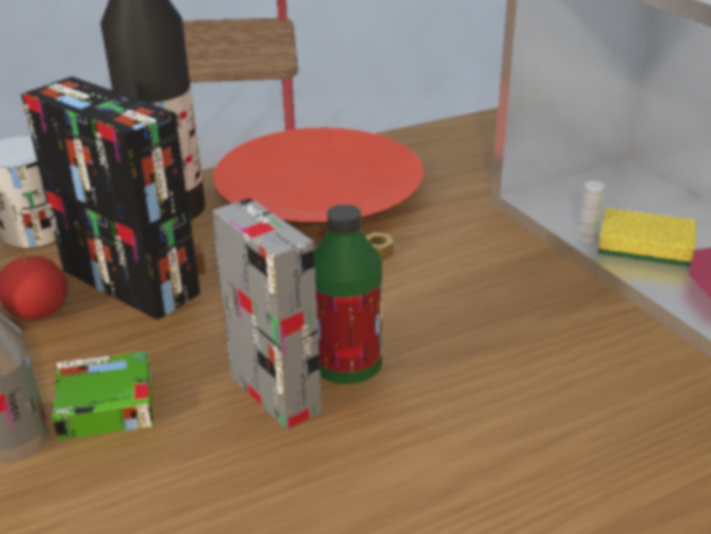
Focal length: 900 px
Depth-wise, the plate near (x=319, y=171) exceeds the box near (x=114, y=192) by 331 millimeters.
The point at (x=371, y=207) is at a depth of 1103 millimeters.
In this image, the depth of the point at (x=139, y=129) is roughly 835 millimeters.
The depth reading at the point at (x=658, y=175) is 1156 millimeters.
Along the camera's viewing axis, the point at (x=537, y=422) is 795 millimeters out.
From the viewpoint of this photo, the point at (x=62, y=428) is 781 millimeters away.
